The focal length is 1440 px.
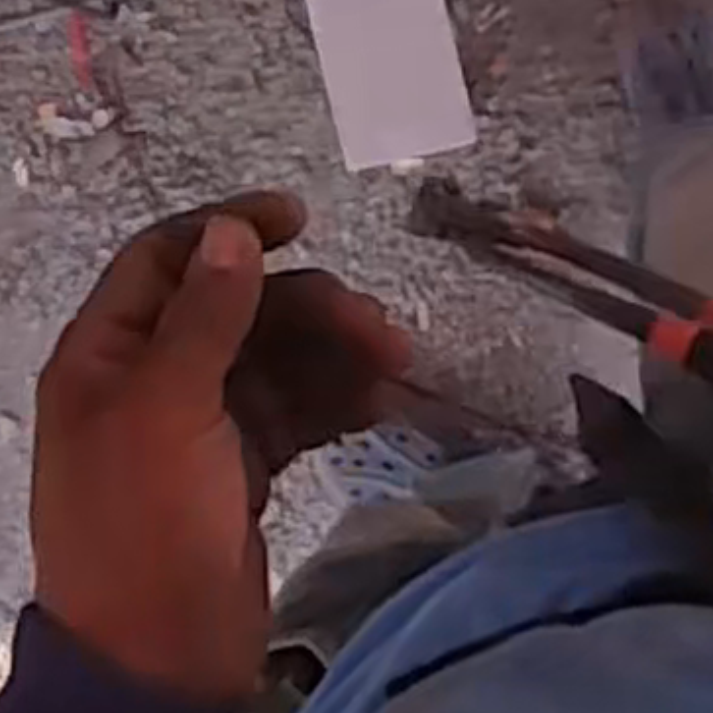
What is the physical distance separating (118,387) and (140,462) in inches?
0.75

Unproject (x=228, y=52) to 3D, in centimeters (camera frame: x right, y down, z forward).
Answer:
(-11.0, -26.5, 123.8)

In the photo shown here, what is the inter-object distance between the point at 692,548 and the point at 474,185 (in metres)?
0.845

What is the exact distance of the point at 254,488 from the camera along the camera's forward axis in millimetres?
416

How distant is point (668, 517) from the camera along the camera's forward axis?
438 mm

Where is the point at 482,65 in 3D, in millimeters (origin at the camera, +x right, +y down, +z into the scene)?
(108, -249, 1237)

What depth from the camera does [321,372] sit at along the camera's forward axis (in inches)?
15.44

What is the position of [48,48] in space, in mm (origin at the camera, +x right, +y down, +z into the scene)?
(-273, -272, 1241)

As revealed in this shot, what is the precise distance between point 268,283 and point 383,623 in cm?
17.3

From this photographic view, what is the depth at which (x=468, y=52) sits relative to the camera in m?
1.232

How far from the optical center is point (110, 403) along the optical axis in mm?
356

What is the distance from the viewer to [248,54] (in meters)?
1.236

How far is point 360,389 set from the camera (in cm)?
39.3

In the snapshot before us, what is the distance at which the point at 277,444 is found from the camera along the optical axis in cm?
41.5

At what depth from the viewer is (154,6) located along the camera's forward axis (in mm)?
1225

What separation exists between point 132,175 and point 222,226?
0.906 m
